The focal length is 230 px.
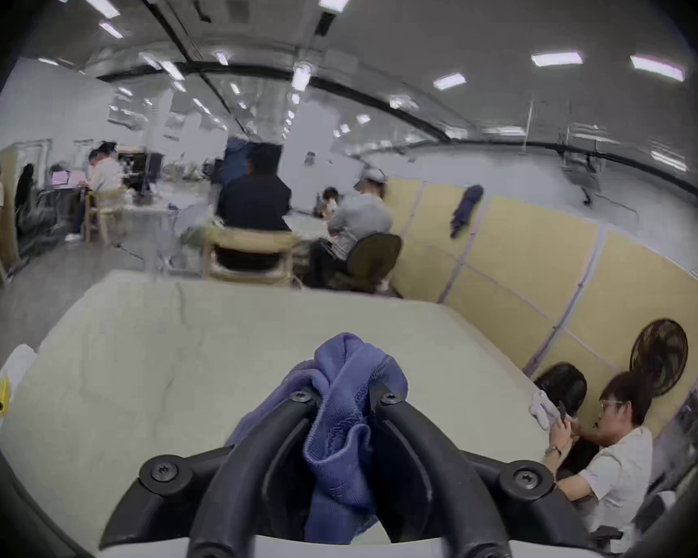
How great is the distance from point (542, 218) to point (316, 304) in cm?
152.4

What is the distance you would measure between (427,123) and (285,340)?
780.5cm

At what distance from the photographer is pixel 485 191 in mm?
1616

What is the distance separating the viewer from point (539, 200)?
406.2 cm

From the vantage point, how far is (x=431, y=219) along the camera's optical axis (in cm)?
221.3

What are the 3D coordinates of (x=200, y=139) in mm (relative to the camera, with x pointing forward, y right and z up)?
(5094, -4406, 4165)

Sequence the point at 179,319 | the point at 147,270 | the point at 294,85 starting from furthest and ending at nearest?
the point at 294,85 > the point at 147,270 > the point at 179,319

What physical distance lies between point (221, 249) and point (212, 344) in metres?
0.64

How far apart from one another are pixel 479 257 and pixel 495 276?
8.46 inches

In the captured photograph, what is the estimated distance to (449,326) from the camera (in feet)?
3.98

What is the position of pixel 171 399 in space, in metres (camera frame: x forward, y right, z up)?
(0.417, -0.450, -0.304)

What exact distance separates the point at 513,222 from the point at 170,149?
809.5cm

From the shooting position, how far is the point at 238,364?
0.61 metres

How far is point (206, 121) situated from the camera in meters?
4.92

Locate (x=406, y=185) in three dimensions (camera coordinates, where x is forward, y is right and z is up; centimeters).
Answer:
(271.4, 72.1, 119.5)

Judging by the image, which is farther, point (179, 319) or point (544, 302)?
point (544, 302)

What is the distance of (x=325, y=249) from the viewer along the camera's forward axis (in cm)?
179.2

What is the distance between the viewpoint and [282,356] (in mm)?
704

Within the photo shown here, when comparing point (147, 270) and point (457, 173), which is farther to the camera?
point (457, 173)

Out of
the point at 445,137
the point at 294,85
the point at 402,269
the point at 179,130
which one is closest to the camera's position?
the point at 402,269

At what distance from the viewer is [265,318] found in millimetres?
872

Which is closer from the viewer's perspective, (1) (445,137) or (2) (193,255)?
(2) (193,255)

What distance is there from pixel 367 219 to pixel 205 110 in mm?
7047
